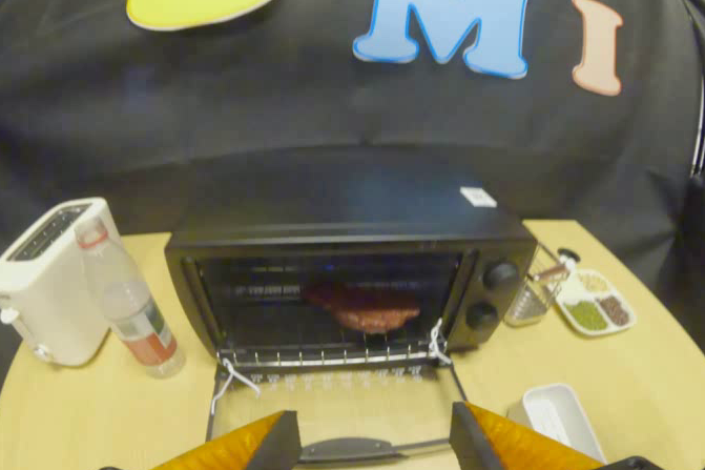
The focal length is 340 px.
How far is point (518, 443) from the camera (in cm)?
9.8
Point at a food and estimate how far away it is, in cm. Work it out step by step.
Pixel: (371, 310)
Opposite edges: (312, 303), (415, 316)
Span in the image = √((415 − 312)² + (316 − 303)²) = 104 px
True span ≈ 11.7 cm
Depth = focal length × true span ÷ span in the image = 340 × 11.7 ÷ 104 = 38.2 cm
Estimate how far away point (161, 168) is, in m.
0.515
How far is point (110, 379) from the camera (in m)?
0.312
